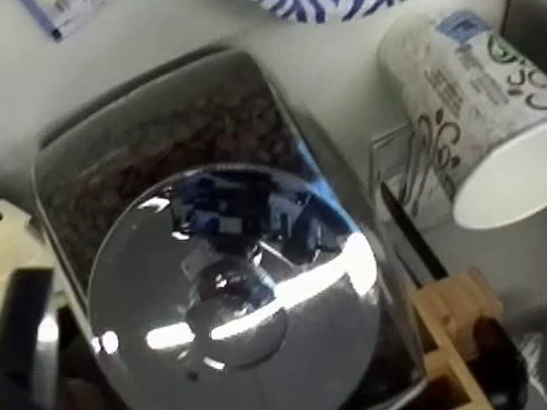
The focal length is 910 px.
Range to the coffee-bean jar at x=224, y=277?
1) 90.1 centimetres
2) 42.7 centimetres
2)
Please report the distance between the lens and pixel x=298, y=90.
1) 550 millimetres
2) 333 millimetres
1)
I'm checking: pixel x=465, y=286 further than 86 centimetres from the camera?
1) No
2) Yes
1)
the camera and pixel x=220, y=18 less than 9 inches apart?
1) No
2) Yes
1)
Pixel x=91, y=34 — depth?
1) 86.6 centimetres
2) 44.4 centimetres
2)
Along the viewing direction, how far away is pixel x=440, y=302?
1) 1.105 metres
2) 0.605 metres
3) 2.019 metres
2)
